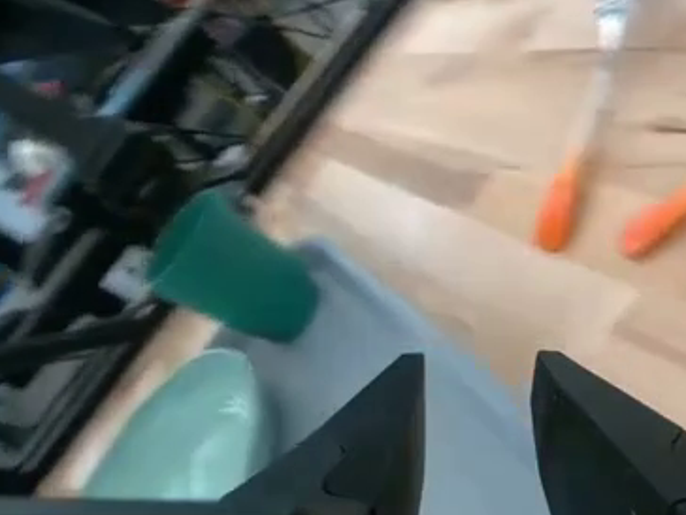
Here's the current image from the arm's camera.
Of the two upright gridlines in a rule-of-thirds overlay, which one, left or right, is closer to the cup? left
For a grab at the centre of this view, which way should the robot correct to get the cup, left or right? left
